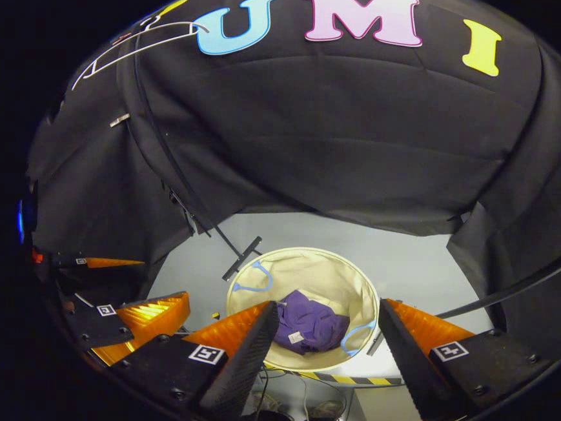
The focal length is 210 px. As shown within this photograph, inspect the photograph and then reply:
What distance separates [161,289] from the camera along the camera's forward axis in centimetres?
105.2

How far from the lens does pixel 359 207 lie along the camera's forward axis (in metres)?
0.928

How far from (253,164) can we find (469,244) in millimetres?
1184

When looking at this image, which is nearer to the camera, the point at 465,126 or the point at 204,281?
the point at 465,126

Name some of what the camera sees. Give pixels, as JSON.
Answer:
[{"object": "hamper", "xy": [305, 270]}]

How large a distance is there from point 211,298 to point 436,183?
4.090ft

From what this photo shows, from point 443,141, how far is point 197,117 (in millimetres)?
926

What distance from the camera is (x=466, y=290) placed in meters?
0.634

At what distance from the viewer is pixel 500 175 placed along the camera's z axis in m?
0.497

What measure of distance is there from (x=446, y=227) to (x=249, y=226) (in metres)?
1.107

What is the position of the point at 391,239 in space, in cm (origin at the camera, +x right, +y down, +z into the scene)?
(54.7, 16.9, 91.5)

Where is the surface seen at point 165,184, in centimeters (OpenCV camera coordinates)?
(-64.6, -16.1, 101.8)

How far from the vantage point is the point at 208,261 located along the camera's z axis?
3.671ft

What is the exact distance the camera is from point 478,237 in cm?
68.7

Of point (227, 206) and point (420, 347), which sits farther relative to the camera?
point (227, 206)

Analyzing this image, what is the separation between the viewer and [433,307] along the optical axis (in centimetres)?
64.6

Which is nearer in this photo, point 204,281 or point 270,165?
point 270,165

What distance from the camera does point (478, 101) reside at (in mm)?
340
